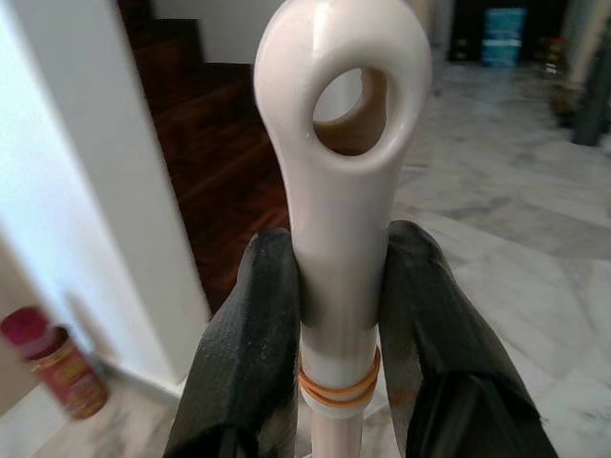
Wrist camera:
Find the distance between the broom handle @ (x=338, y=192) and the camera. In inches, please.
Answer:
2.6 inches
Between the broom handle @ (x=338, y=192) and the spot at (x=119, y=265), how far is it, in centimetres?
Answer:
69.9 centimetres
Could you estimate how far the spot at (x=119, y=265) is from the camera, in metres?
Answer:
0.678 metres
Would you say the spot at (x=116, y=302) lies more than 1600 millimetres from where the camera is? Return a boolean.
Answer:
false
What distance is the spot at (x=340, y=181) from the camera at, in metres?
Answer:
0.065 metres
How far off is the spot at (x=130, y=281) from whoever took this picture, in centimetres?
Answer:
70.2 centimetres
